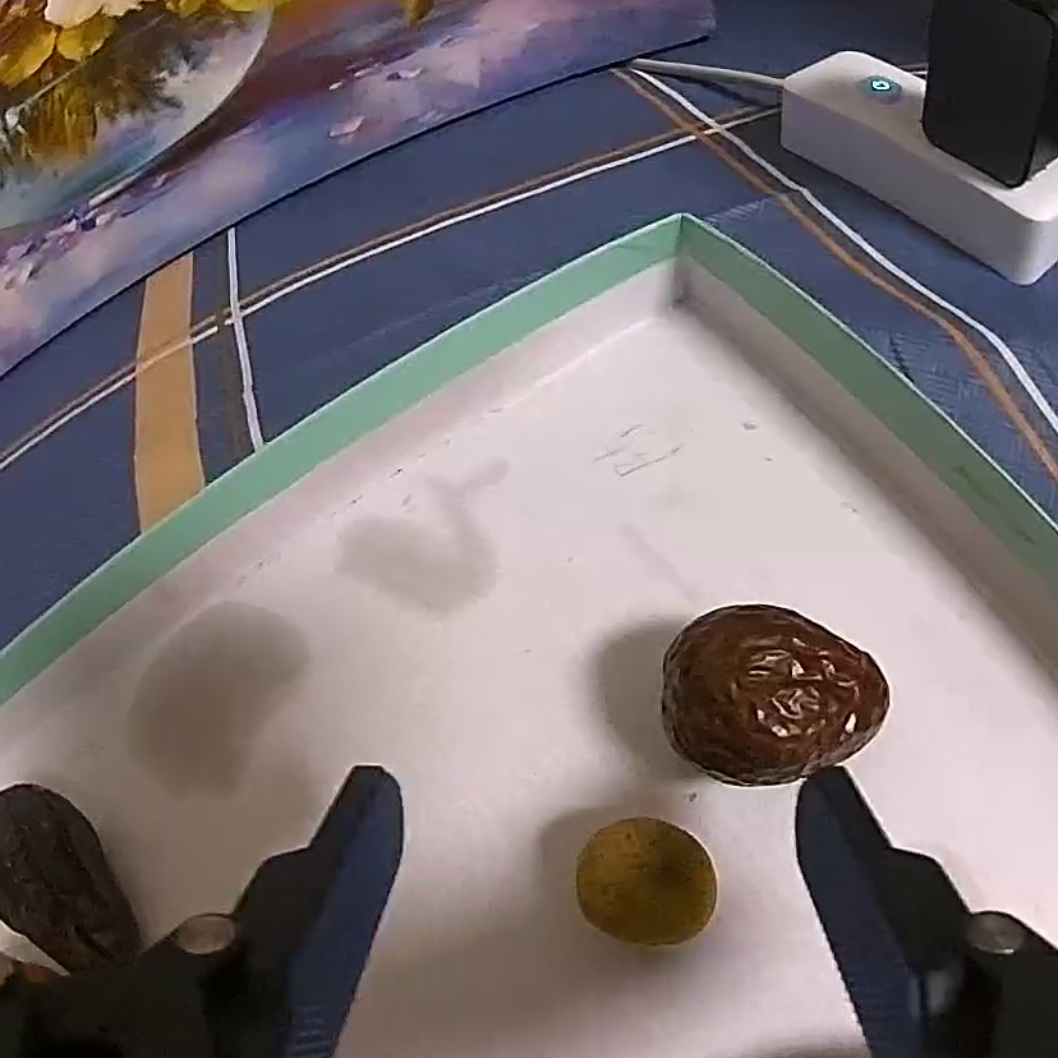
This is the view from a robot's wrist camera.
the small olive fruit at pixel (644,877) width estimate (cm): 2.6
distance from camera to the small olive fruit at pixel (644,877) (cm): 13.4
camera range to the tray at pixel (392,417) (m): 0.198
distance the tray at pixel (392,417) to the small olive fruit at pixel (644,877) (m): 0.131
